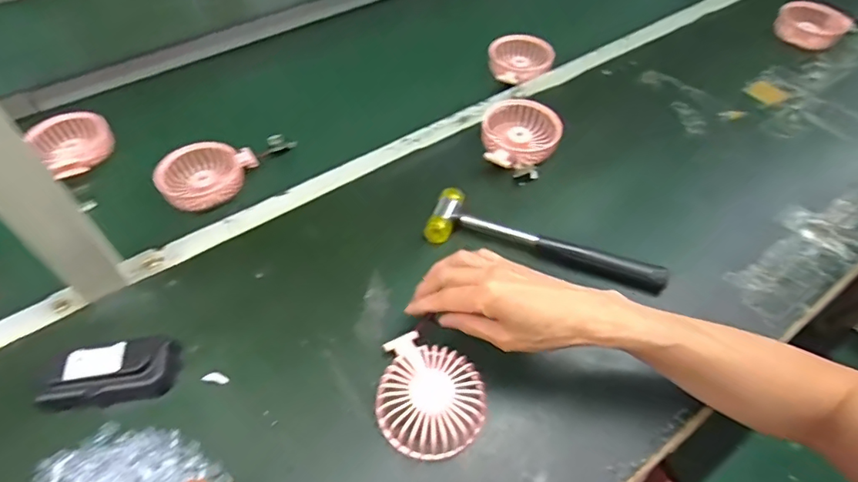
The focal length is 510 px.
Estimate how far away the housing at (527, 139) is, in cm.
61.5
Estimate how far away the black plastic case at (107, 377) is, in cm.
42.8
